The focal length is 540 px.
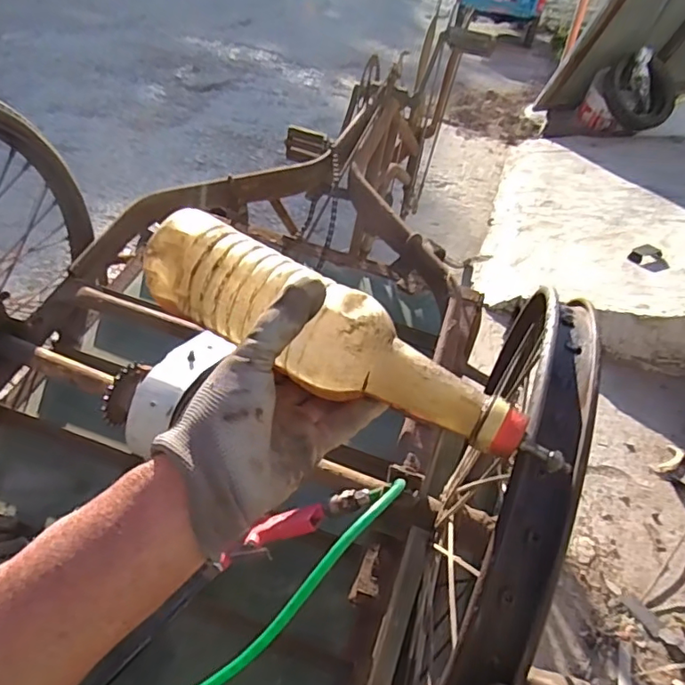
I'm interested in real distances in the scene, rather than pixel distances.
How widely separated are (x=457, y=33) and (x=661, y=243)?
1.23 metres

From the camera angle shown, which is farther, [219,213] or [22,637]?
[219,213]

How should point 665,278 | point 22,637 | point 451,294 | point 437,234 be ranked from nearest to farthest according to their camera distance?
1. point 22,637
2. point 451,294
3. point 665,278
4. point 437,234

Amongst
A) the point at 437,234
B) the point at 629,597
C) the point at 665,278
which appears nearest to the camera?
the point at 629,597

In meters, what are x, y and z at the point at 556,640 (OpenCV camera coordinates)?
(0.356, 0.496, 0.903)

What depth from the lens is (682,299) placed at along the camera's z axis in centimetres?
158.1

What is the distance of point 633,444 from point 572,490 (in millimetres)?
1133

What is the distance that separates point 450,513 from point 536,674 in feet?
0.69

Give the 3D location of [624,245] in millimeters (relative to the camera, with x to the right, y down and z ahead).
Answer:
(1011, -345, 1944)

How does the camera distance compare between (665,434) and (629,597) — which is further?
(665,434)

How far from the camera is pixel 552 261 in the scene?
1.88 metres

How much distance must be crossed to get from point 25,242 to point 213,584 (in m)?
0.59

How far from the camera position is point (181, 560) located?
0.29 meters

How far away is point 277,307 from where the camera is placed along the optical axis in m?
0.33

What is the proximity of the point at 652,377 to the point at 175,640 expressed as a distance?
1400mm

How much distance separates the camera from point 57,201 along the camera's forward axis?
877 mm

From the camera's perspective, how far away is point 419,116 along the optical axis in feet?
5.63

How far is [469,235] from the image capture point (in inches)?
86.70

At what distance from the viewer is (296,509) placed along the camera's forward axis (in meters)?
0.59

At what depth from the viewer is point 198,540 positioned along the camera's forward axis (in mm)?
293

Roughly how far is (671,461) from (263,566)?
1059 millimetres

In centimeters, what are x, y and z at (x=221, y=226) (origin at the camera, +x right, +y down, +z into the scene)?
(-8.8, -8.5, 39.7)

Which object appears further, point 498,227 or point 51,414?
point 498,227
